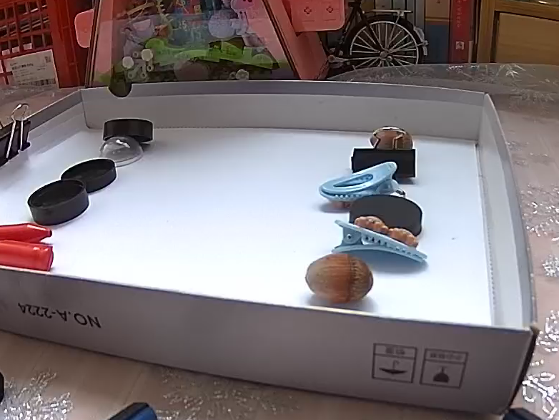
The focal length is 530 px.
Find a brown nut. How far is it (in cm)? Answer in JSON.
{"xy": [337, 277], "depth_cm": 18.8}
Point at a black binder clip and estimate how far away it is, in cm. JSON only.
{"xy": [11, 139], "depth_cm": 29.1}
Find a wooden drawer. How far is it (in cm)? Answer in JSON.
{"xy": [523, 38], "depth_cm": 39.1}
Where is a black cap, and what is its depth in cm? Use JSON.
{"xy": [62, 199], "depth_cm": 24.8}
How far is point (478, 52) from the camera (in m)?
0.422
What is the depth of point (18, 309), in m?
0.169
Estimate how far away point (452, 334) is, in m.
0.138
